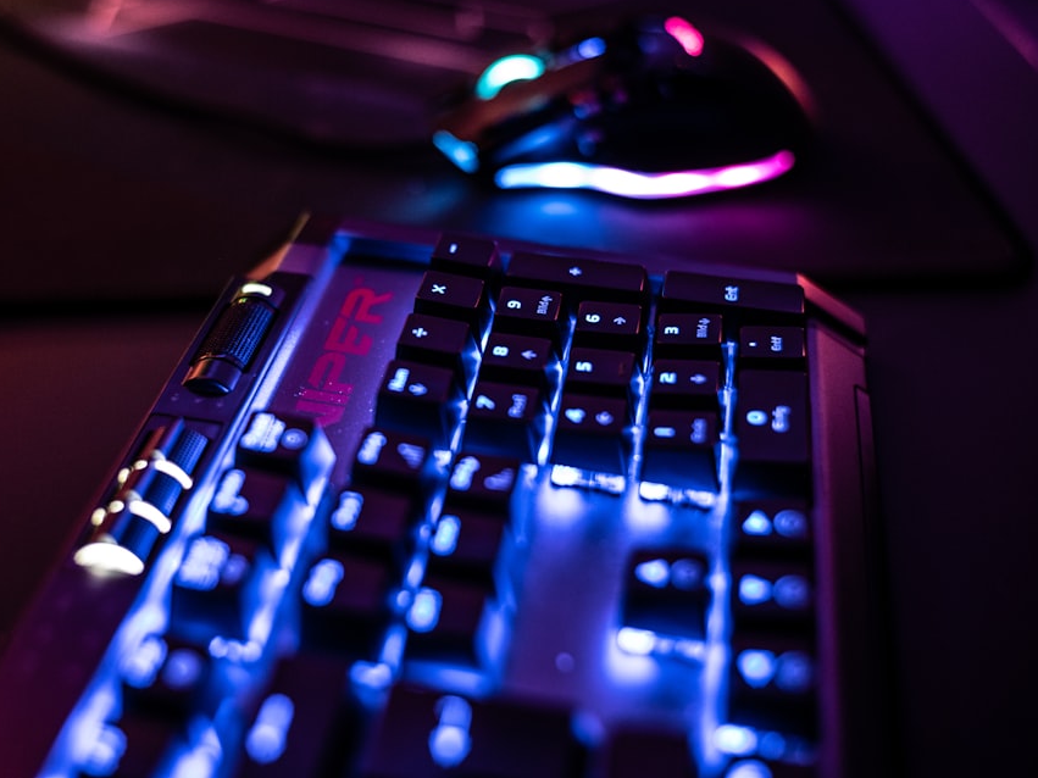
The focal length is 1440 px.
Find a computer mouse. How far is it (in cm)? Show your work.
Position in the image: (634, 115)
Edge pixels: (437, 122), (810, 104)
Apparent span = sqrt((810 - 437)^2 + (122 - 104)^2) = 373 px
Physical span ≈ 11.6 cm
Depth = focal length * physical span / apparent span = 1440 * 11.6 / 373 = 44.8 cm
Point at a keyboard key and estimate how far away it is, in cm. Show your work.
Position in the image: (733, 293)
Edge pixels: (661, 285), (804, 301)
Apparent span = sqrt((804 - 661)^2 + (301 - 285)^2) = 144 px
Physical span ≈ 3.7 cm
Depth = focal length * physical span / apparent span = 1440 * 3.7 / 144 = 37.0 cm
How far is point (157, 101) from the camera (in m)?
0.50
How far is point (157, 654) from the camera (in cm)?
30.0
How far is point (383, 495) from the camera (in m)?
0.32
